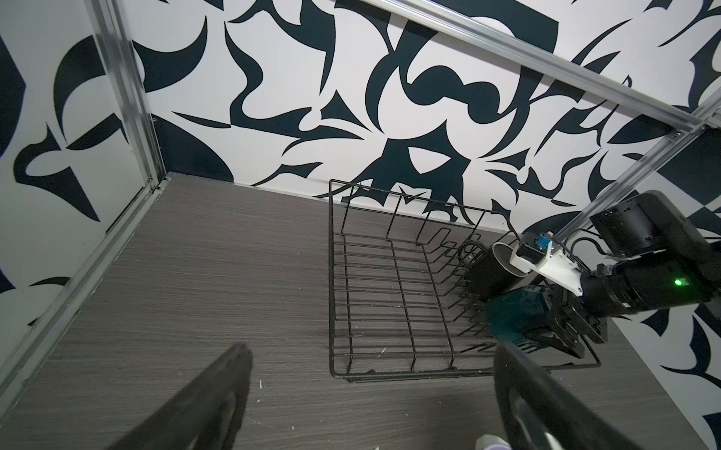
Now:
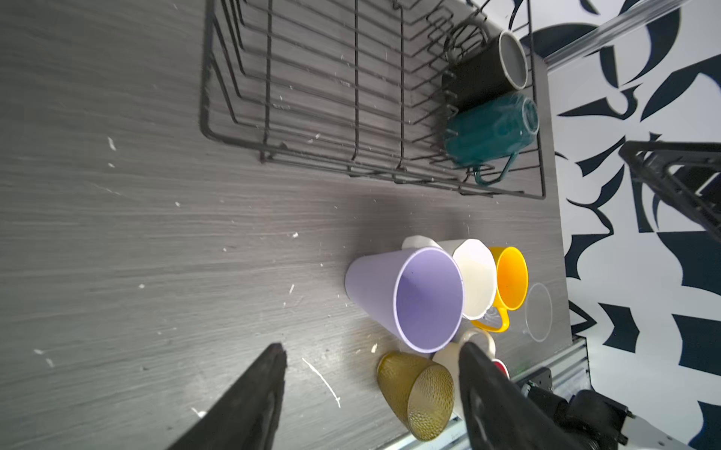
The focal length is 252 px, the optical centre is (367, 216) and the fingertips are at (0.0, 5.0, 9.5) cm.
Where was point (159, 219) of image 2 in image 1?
[281, 444]
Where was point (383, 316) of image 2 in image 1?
out of view
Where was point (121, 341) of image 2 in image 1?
out of view
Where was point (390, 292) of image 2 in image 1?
out of view
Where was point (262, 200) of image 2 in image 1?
[349, 416]
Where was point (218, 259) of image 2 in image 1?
out of view
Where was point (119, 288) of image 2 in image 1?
out of view
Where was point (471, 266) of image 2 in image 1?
out of view
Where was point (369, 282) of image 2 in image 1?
out of view
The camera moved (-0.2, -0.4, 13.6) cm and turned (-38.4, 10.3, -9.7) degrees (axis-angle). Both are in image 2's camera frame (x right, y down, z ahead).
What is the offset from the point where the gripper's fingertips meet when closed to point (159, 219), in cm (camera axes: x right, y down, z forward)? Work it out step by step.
Match in image 1: (281, 444)
Lens distortion: small
Without the rotation = (281, 444) rotated by (38.4, -10.3, 9.7) degrees = (238, 223)
Parallax in x = 238 − 159 = 79 px
Pixels from centre = 238 − 367 = -129 px
Depth = (focal length × move right − pixels from centre × move ahead) / parallax = (252 × (-0.2) − (-129) × 13.6) / 79 = (-50.4 − (-1754.4)) / 79 = 1704 / 79 = 21.6 cm
Right of the camera ≈ -18.0 cm
Down from the camera ≈ 0.2 cm
Offset = (right, down, depth) − fingertips = (-18.0, 0.2, 21.6) − (0.0, 5.0, 9.5) = (-18.0, -4.8, 12.1) cm
Between the fingers? no
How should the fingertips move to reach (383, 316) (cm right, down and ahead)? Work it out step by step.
Match in image 1: out of view, so can't triangulate
Depth by eye ≈ 22.3 cm
Right of the camera ≈ 1.4 cm
Down from the camera ≈ 8.3 cm
Offset = (right, down, depth) − fingertips = (1.4, 8.3, 22.3) − (0.0, 5.0, 9.5) = (1.4, 3.3, 12.8) cm
Between the fingers? no
